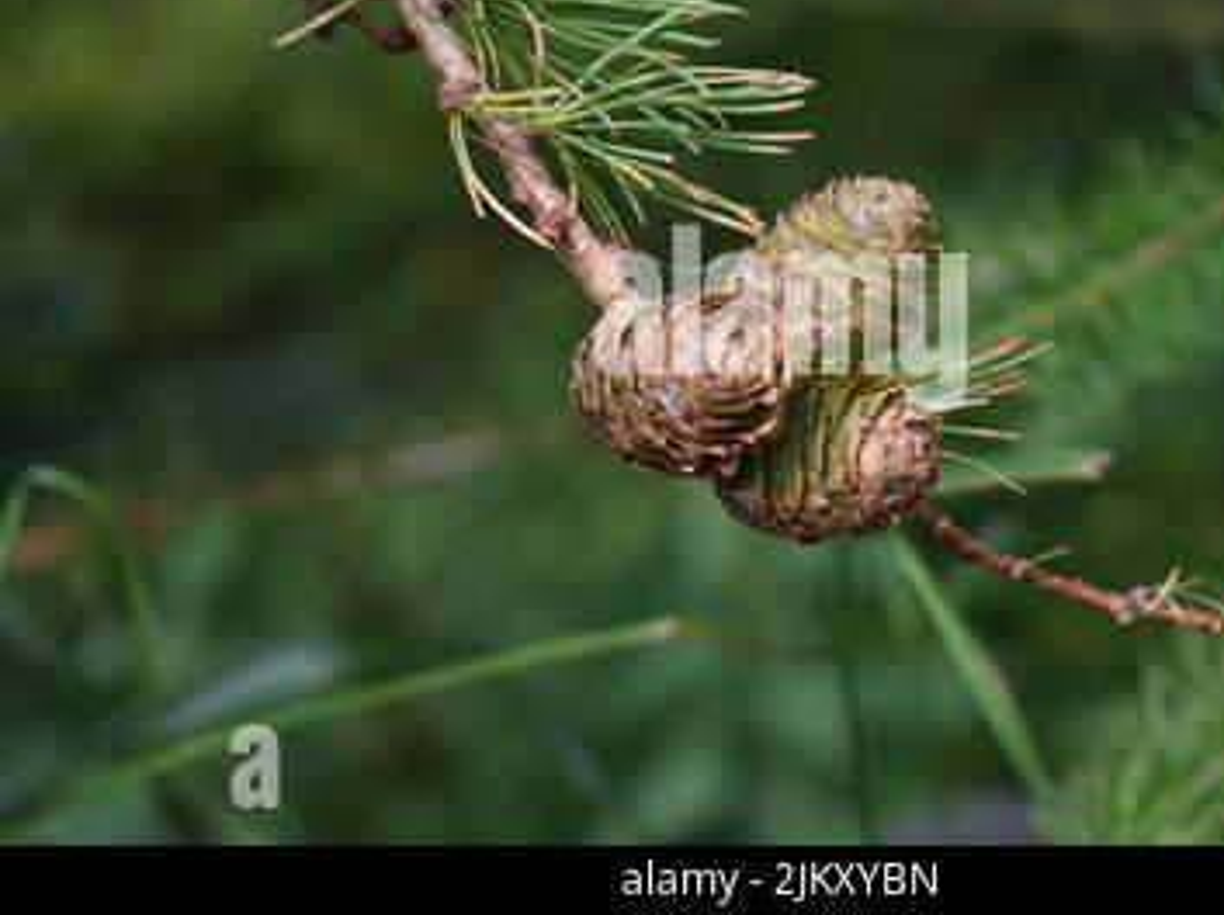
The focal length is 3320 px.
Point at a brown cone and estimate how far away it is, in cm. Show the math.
Location: (840, 466)
Edges: (726, 507), (941, 424)
Size in the image = √((941 − 726)² + (507 − 424)²) = 230 px
True size ≈ 2.5 cm
Depth = focal length × true size / size in the image = 3320 × 2.5 / 230 = 36.1 cm
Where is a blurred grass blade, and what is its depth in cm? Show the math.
Location: (376, 701)
Edges: (22, 826), (709, 632)
Size in the image = √((709 − 22)² + (826 − 632)²) = 714 px
True size ≈ 10.9 cm
Depth = focal length × true size / size in the image = 3320 × 10.9 / 714 = 50.7 cm
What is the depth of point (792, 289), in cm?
36.9
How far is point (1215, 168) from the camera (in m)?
0.61
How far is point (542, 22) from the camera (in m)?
0.40
